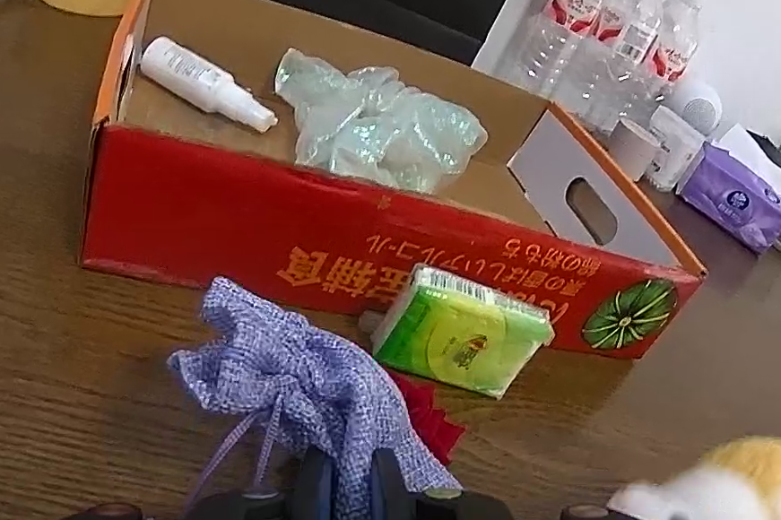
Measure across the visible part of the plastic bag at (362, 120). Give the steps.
Real span ≈ 12.5 cm
Edge pixels: (288, 102), (478, 148)
Span in pixels = √((478 − 288)² + (148 − 102)²) = 195 px
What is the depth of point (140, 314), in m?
0.267
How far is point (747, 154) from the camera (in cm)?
73.6
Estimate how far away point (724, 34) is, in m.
0.747
